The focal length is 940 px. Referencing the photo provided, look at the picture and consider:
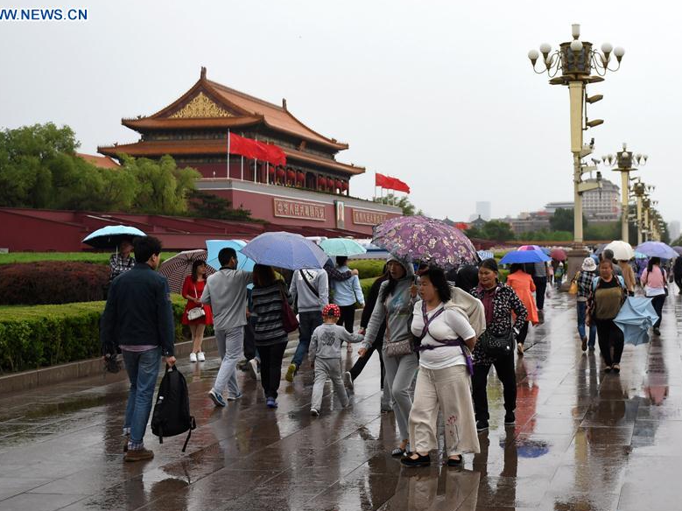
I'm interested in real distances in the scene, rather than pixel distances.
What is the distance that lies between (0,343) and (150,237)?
412 cm

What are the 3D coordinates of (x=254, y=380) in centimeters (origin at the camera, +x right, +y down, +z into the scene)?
(-98, 141, 1059)

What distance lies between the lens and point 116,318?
668 cm

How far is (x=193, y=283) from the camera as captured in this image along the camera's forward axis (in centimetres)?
1194

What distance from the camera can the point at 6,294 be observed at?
18638 millimetres

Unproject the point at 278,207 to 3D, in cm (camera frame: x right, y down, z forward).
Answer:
(-351, -269, 5303)

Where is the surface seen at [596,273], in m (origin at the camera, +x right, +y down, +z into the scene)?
(3.60, 0.25, 13.20)

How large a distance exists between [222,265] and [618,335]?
16.2 ft

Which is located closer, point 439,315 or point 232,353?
point 439,315

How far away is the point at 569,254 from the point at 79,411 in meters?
23.6

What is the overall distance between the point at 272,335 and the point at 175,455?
2.10m

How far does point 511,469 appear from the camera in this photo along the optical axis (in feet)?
20.1

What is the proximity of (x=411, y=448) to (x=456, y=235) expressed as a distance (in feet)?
5.24

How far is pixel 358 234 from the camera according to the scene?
55157 mm

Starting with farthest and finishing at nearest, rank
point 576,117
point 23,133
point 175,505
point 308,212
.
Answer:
1. point 308,212
2. point 23,133
3. point 576,117
4. point 175,505

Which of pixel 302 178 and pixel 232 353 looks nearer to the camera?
pixel 232 353

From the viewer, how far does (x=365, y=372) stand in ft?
37.2

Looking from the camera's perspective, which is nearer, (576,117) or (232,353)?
(232,353)

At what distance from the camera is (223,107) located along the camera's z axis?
56.7m

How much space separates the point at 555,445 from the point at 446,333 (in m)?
1.44

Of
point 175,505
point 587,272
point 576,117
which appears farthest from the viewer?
point 576,117

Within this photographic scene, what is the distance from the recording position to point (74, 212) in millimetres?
32487

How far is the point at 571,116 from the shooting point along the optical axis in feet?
91.1
